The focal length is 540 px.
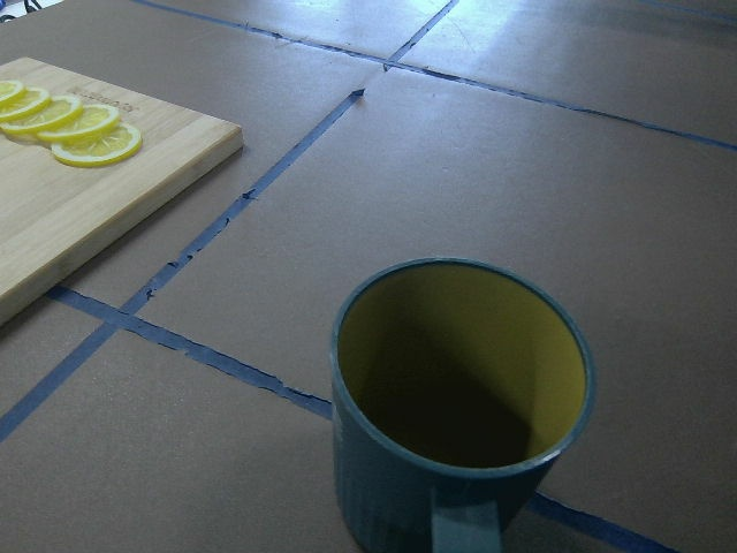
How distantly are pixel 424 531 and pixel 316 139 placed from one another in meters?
0.336

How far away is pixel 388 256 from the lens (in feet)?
1.114

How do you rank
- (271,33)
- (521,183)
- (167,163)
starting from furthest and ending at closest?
(271,33) → (521,183) → (167,163)

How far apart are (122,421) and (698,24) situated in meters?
0.823

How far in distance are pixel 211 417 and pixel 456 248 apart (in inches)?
7.25

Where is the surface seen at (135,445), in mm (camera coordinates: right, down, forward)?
(-104, 74, 239)

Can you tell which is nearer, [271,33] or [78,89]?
[78,89]

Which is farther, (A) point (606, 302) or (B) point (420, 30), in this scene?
(B) point (420, 30)

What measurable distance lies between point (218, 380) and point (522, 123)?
1.154 ft

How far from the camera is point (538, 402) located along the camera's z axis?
0.199 m

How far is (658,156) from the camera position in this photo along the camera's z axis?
17.72 inches

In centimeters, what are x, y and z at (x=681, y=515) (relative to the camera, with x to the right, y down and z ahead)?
(13.5, 10.2, 23.0)

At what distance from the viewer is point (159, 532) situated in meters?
0.213

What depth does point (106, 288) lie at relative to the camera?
0.306 m

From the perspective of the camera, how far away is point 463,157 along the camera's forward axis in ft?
1.410

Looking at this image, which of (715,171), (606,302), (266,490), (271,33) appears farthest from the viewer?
(271,33)

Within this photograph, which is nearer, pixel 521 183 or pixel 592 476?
pixel 592 476

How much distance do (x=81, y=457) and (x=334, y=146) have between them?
28.6 cm

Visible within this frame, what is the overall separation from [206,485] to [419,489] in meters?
0.118

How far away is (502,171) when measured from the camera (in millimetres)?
419

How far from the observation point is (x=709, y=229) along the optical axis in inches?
14.96

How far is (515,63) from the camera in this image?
1.874ft

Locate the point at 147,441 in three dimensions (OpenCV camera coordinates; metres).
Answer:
(-0.099, 0.073, 0.240)
